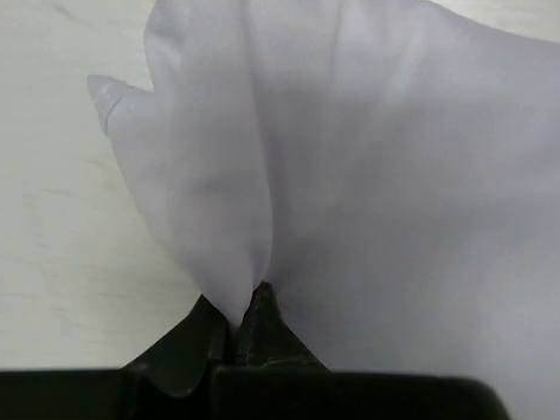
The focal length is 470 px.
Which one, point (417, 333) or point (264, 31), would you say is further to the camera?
point (417, 333)

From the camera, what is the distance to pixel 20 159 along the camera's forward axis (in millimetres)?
163

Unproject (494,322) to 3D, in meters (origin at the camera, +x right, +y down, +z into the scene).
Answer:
(0.071, 0.038, 0.155)

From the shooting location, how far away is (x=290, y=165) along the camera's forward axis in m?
0.148

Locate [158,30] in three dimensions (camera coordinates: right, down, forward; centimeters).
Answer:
(-3.8, -5.6, 14.8)

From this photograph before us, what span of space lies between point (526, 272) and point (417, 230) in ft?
0.123

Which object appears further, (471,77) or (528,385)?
(528,385)

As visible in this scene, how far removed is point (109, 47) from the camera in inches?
6.00

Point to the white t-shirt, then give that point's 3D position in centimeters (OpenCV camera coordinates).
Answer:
(423, 188), at (4.4, -0.6, 14.7)

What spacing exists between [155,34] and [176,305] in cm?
9.3

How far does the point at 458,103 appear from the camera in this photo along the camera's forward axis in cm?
13.9

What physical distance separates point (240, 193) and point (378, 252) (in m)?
0.049

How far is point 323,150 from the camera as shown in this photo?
14.6 centimetres

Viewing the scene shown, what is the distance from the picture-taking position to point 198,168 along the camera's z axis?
0.146 meters

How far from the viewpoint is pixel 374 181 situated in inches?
5.82

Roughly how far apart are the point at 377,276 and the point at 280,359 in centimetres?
8.0

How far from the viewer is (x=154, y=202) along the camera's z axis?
0.157 meters
